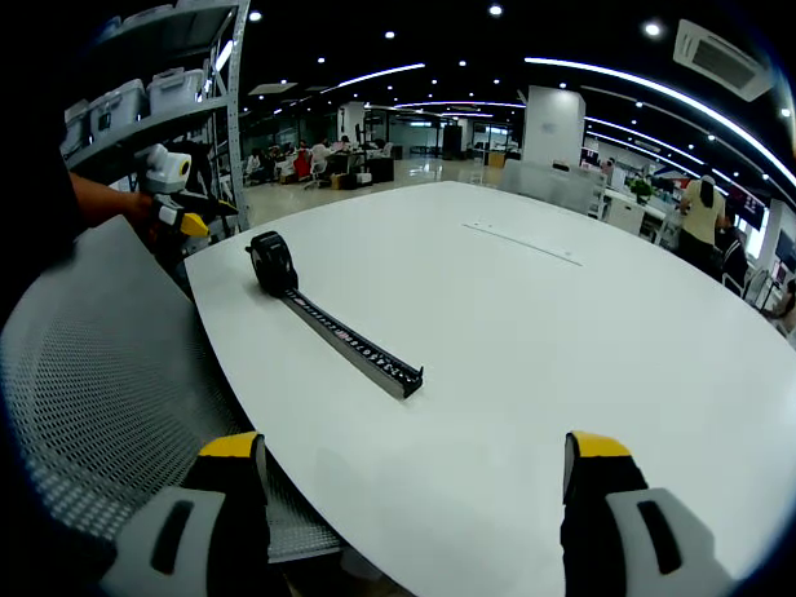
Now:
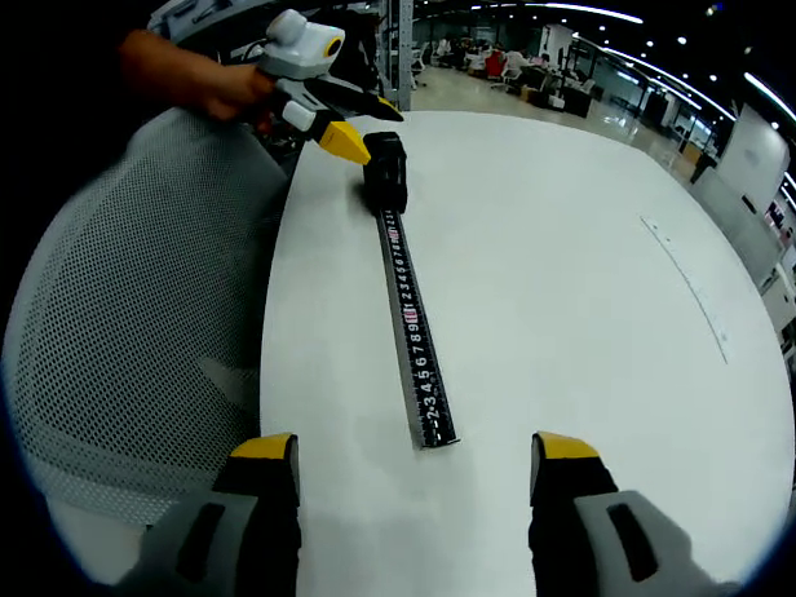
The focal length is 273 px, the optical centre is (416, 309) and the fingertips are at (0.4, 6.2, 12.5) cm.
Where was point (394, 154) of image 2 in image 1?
[279, 245]
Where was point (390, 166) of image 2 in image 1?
[281, 253]
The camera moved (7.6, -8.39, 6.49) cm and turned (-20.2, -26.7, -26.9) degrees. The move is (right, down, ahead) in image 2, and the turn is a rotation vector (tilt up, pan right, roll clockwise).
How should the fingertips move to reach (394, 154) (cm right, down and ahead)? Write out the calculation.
In image 1: (279, 245)
Lens distortion: too large to triangulate
Estimated depth: about 25.4 cm
Right of the camera: about -2.3 cm
Down from the camera: about -16.4 cm
From the fingertips = (right, down, depth) - fingertips = (-2.3, -16.4, 25.4) - (0.4, 6.2, 12.5) = (-2.7, -22.6, 12.9) cm
Between the fingers? no
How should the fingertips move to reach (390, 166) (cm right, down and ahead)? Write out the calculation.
In image 1: (281, 253)
Lens distortion: too large to triangulate
Estimated depth: about 25.8 cm
Right of the camera: about -2.7 cm
Down from the camera: about -15.1 cm
From the fingertips = (right, down, depth) - fingertips = (-2.7, -15.1, 25.8) - (0.4, 6.2, 12.5) = (-3.1, -21.3, 13.3) cm
Between the fingers? no
